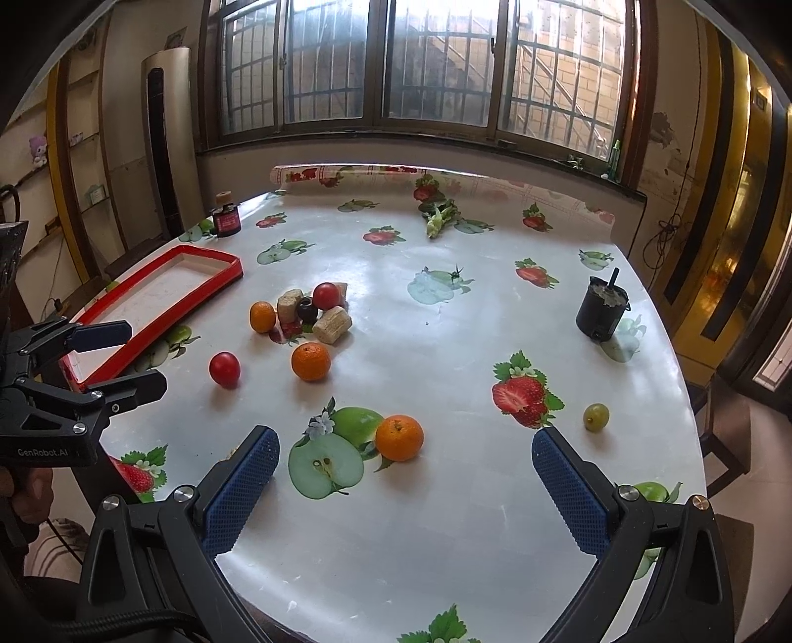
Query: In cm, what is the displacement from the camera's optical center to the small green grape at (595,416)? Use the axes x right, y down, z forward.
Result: (17.4, 6.9, 23.1)
